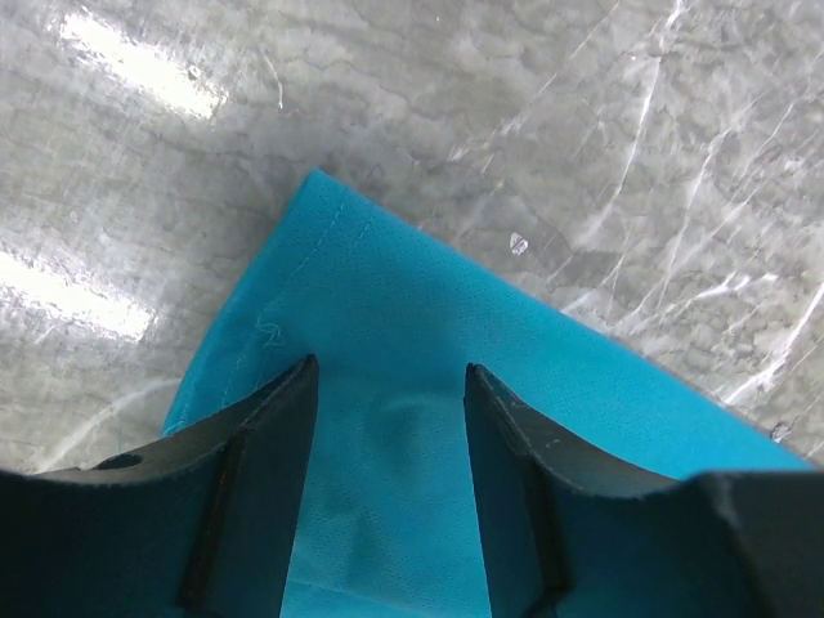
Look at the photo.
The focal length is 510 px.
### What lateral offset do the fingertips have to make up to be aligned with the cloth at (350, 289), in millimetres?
12 millimetres left

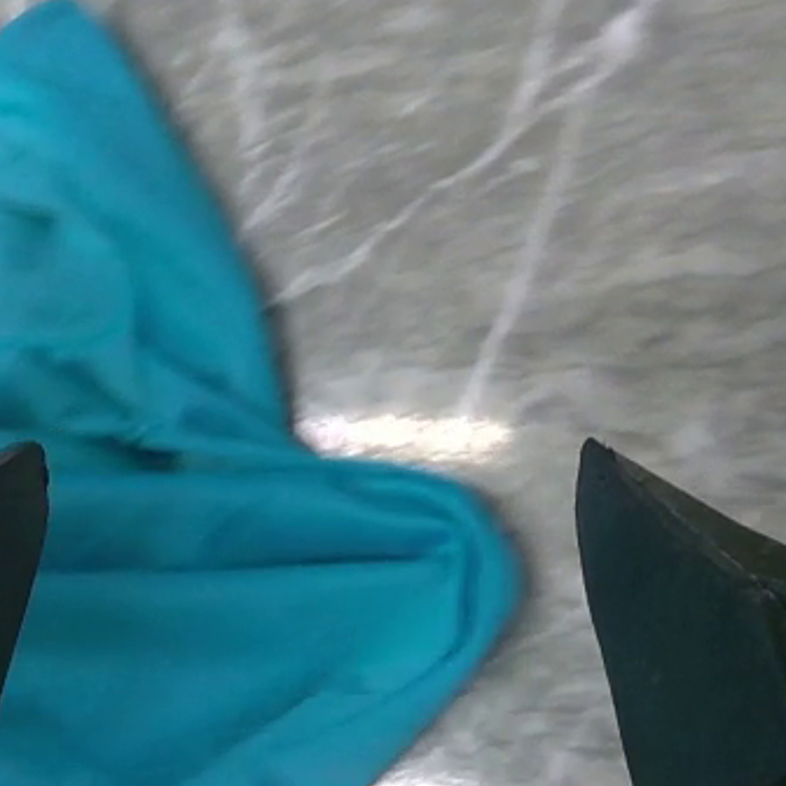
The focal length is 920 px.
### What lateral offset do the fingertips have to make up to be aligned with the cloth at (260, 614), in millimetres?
19 millimetres left

